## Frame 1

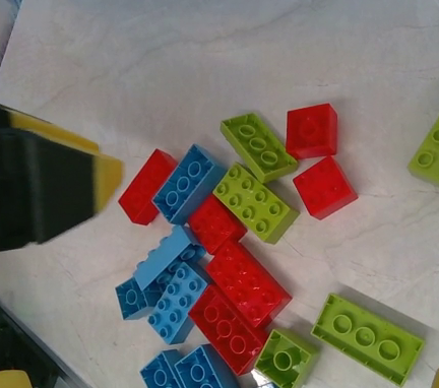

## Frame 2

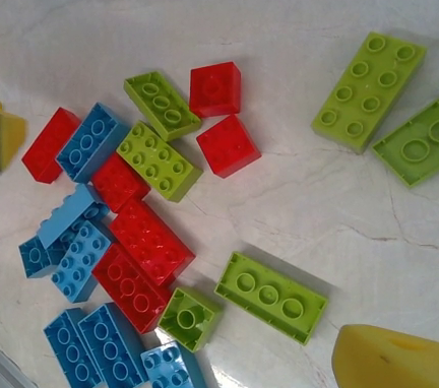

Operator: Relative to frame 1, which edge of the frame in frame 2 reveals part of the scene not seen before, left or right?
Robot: right
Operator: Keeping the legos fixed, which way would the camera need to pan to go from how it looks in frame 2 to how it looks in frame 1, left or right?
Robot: left
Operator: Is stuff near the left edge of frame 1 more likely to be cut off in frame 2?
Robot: yes
